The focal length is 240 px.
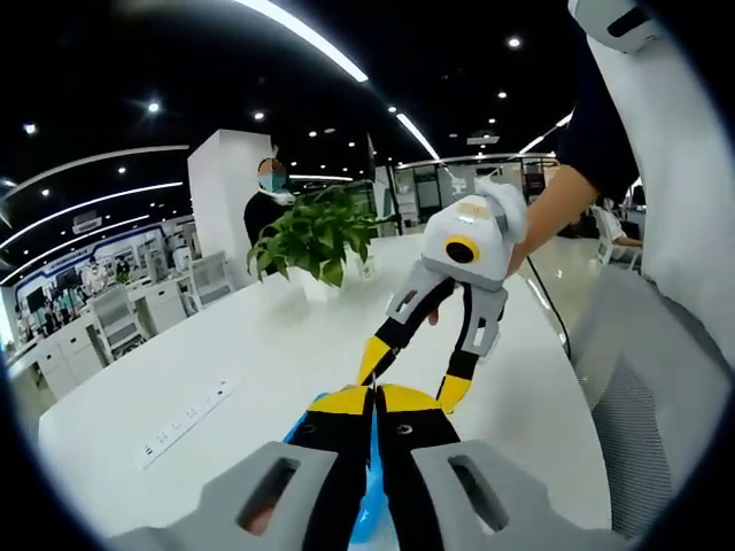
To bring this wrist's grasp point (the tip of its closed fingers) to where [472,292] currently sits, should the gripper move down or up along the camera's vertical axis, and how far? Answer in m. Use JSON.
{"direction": "up", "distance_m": 0.045}

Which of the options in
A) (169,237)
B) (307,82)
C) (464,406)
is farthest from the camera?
(169,237)

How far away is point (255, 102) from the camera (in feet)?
8.06

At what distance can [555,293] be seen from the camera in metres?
2.18

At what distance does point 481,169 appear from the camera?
5106 mm

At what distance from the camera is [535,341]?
357mm

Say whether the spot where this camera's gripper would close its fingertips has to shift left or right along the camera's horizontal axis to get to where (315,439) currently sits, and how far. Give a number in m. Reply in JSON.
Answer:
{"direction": "left", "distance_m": 0.021}

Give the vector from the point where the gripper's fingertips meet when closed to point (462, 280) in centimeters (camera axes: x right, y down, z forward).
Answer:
(7.5, -5.4, 8.7)

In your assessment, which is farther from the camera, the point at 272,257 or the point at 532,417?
the point at 272,257

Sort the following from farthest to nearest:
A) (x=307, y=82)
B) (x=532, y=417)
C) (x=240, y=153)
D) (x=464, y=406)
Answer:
(x=240, y=153), (x=307, y=82), (x=464, y=406), (x=532, y=417)

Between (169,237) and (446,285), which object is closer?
(446,285)

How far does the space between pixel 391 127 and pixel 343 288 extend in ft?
15.08

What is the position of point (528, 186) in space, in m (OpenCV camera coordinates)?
(3.875, -2.221, 4.815)

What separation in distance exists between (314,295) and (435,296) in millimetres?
584

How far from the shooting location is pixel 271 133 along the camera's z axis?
3.39 meters

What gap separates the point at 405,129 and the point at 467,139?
1.69 meters

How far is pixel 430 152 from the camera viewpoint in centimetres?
504.1

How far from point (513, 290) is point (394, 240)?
3.714 feet

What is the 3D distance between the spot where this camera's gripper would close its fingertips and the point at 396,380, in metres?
0.26

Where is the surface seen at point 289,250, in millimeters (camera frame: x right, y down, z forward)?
(-224, -68, 629)

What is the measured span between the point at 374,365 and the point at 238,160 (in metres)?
3.59

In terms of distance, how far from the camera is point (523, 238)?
0.555 feet

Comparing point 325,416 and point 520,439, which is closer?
point 325,416

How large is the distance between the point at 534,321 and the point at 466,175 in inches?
224.16

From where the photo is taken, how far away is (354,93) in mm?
2903

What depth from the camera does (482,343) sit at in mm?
175

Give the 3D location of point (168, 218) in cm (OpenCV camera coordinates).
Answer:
(-469.2, -131.8, 398.0)
